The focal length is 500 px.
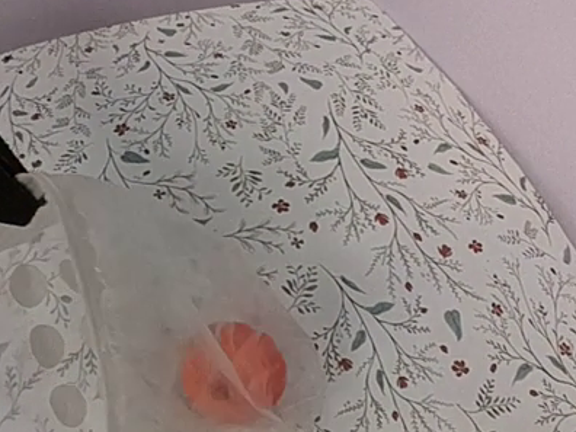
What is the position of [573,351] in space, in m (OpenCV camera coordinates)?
(0.302, 0.133, 0.447)

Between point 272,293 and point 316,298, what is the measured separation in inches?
1.61

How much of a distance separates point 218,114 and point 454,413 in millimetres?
411

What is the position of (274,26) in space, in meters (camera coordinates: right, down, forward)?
(-0.017, -0.282, 0.704)

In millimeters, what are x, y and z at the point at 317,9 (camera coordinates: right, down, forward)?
(52, -332, 751)

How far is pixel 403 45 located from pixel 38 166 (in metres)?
0.542

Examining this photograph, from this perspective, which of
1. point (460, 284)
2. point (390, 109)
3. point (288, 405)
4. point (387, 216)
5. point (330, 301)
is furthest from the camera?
point (390, 109)

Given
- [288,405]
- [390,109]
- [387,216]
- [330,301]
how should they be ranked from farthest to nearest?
[390,109] > [387,216] > [330,301] > [288,405]

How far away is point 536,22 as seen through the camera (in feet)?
1.693

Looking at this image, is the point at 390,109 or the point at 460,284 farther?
the point at 390,109

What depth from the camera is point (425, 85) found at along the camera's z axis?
666 millimetres

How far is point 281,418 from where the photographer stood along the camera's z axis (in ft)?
1.225

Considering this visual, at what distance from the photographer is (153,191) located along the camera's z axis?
1.625 feet

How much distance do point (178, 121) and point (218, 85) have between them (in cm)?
8.2

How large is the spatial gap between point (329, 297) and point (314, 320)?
28mm

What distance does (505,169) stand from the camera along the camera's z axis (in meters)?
0.588

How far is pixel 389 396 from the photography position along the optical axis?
1.309 ft

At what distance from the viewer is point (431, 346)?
0.431 meters

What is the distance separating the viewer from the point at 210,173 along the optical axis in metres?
0.517

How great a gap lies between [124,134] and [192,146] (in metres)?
0.082

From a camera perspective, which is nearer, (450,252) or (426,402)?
(426,402)

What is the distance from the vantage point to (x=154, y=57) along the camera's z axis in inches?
24.76

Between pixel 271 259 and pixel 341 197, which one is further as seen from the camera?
pixel 341 197
